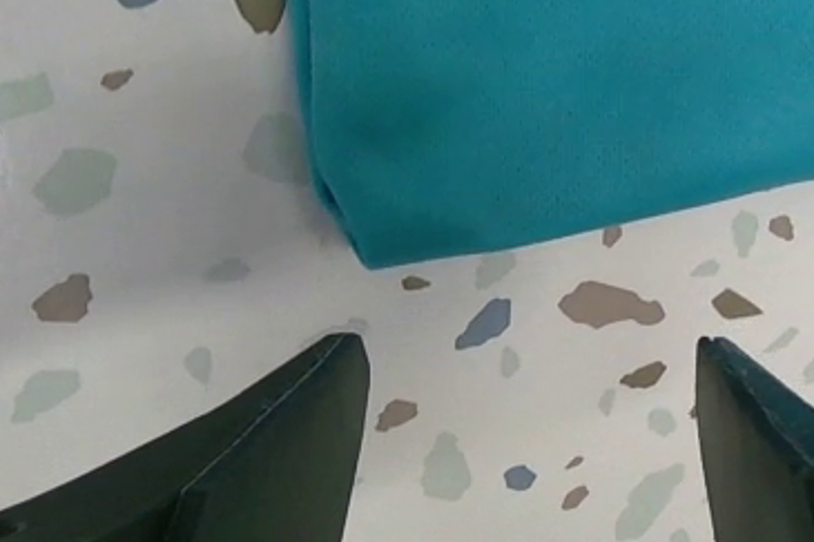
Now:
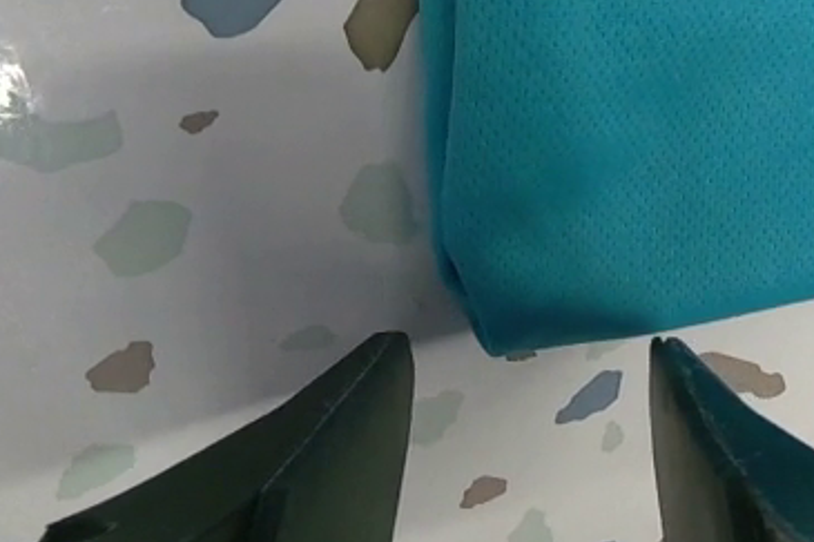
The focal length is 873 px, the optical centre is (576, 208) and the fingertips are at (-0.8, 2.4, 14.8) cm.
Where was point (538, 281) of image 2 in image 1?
[404, 206]
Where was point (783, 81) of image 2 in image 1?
[597, 22]
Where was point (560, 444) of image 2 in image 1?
[463, 370]
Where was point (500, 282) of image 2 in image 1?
[373, 208]
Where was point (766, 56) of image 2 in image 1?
[578, 2]
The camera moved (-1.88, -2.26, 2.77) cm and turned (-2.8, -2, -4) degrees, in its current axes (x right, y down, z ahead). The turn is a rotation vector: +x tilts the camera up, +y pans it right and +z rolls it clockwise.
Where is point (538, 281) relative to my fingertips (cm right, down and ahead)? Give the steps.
Match in image 1: (404, 206)
Lens distortion: small
Without the rotation = (404, 206) rotated by (2.8, 2, 4) degrees = (437, 153)
Parallax in y = 153 - 281 = -128 px
Pixels from centre = 153 - 208 = -55 px
Depth = (focal length · move down - pixels from centre · move ahead) / parallax = (873 · (-2.26) - (-55) · 2.77) / (-128) = (-1972.98 - (-152.35)) / (-128) = -1820.63 / (-128) = 14.2 cm
Right of the camera = (x - centre x) · depth / focal length = (538 - 576) · 14.2 / 873 = -0.6 cm
Down from the camera = (y - centre y) · depth / focal length = (281 - 208) · 14.2 / 873 = 1.2 cm
From the fingertips = (right, down, depth) - fingertips = (-0.6, 1.2, 14.2) - (-0.8, 2.4, 14.8) = (0.2, -1.2, -0.6) cm
Between the fingers? maybe
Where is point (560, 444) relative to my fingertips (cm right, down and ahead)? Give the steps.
Match in image 1: (463, 370)
Lens distortion: small
Without the rotation = (463, 370) rotated by (2.8, 2, 4) degrees = (485, 319)
Parallax in y = 319 - 444 = -125 px
Pixels from centre = 319 - 208 = 111 px
Depth = (focal length · move down - pixels from centre · move ahead) / parallax = (873 · (-2.26) - 111 · 2.77) / (-125) = (-1972.98 - 307.47) / (-125) = -2280.45 / (-125) = 18.2 cm
Right of the camera = (x - centre x) · depth / focal length = (560 - 576) · 18.2 / 873 = -0.3 cm
Down from the camera = (y - centre y) · depth / focal length = (444 - 208) · 18.2 / 873 = 4.9 cm
From the fingertips = (right, down, depth) - fingertips = (-0.3, 4.9, 18.2) - (-0.8, 2.4, 14.8) = (0.5, 2.5, 3.4) cm
Between the fingers? no
